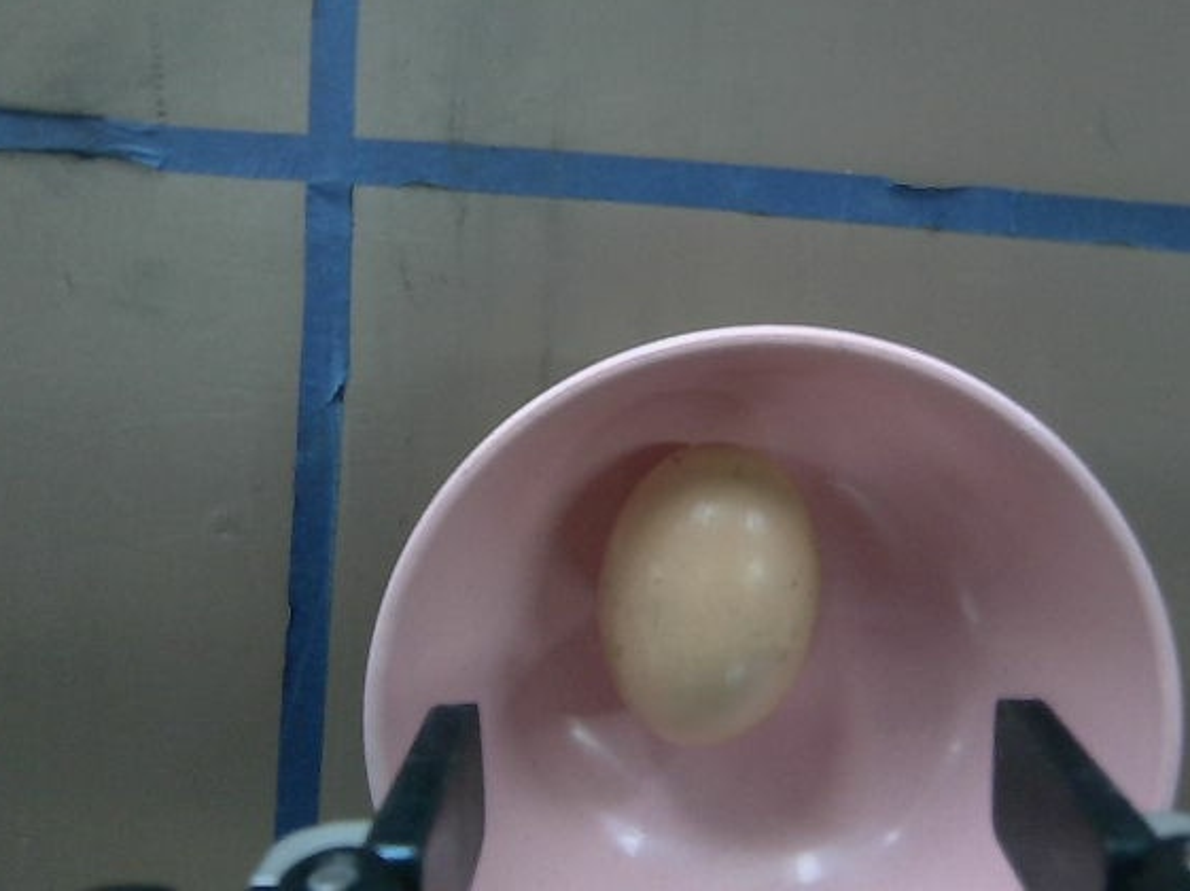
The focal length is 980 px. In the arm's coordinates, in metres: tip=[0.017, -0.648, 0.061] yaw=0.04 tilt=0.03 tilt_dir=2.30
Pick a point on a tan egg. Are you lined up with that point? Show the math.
Tan egg: at (709, 578)
Going straight down, the gripper lands at: (726, 686)
Gap right in the image ~ -0.003 m
Gap up in the image ~ 0.020 m
Image right, in the arm's axes = (cos(yaw), sin(yaw)) = (cos(0.04), sin(0.04)) = (0.999, 0.040)
Image up, in the arm's axes = (-sin(yaw), cos(yaw)) = (-0.040, 0.999)
Move = gap right * image right + gap up * image up = -0.003 * (0.999, 0.040) + 0.020 * (-0.040, 0.999) = (-0.004, 0.020) m
Target = tip + move = (0.017, -0.648) + (-0.004, 0.020) = (0.013, -0.628) m
Length of the move = sqrt((-0.004)**2 + 0.020**2) = 0.02040 m
Lined up (within 0.02 m)? 0.02040 >= 0.02, so no
